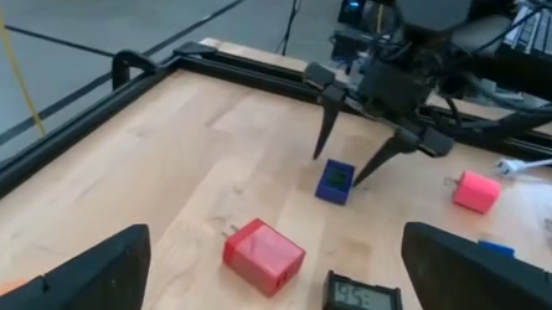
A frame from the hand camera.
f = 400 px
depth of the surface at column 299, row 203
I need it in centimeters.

43.9 cm

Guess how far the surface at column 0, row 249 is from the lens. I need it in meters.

0.313 m

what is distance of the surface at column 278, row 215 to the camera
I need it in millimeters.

417 mm

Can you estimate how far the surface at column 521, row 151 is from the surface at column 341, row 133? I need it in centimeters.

25.9 cm

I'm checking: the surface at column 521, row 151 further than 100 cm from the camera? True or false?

false

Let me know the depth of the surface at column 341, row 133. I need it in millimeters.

587 mm

